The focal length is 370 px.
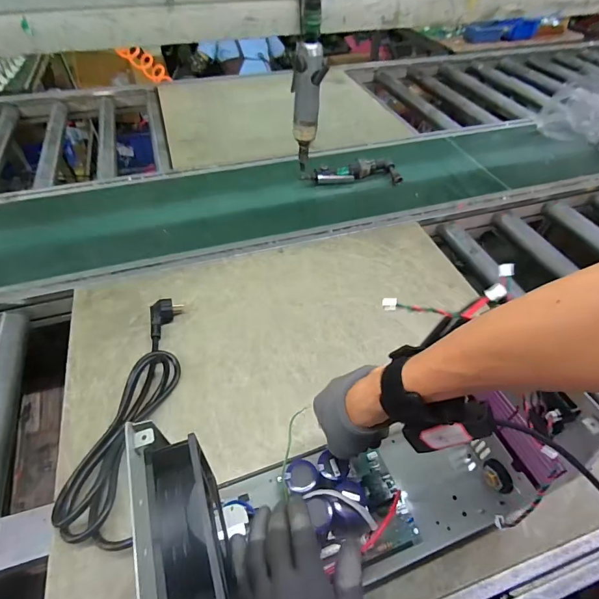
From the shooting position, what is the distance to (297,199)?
2.923 ft

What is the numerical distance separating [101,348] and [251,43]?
7.801ft

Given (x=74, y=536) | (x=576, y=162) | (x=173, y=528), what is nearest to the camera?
(x=173, y=528)

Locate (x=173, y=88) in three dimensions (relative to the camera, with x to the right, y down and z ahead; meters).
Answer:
(-0.444, -0.743, 1.363)

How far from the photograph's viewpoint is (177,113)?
1.21 metres

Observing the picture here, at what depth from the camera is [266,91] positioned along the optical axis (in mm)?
1324

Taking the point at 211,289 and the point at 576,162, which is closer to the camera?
the point at 211,289

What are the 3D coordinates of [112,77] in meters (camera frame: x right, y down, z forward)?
(-1.125, -1.330, 2.326)

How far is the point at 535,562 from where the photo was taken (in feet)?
1.30

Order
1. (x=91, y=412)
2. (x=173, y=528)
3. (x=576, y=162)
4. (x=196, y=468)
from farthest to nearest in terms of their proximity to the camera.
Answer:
(x=576, y=162) → (x=91, y=412) → (x=196, y=468) → (x=173, y=528)

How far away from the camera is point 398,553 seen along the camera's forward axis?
0.39 m

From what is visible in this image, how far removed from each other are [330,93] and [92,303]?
1129 mm

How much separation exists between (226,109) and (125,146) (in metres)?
1.46

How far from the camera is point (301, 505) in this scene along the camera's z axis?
0.35 meters

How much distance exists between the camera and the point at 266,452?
0.48m

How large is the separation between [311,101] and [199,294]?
37.0cm

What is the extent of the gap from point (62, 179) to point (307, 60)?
1333mm

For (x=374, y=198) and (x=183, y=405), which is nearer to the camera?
(x=183, y=405)

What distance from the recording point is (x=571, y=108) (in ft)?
3.70

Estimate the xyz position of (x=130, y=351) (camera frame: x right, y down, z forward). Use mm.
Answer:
(-269, 84, 592)

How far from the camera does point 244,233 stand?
0.84m

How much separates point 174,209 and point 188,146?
316 millimetres

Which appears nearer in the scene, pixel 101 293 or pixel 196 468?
pixel 196 468
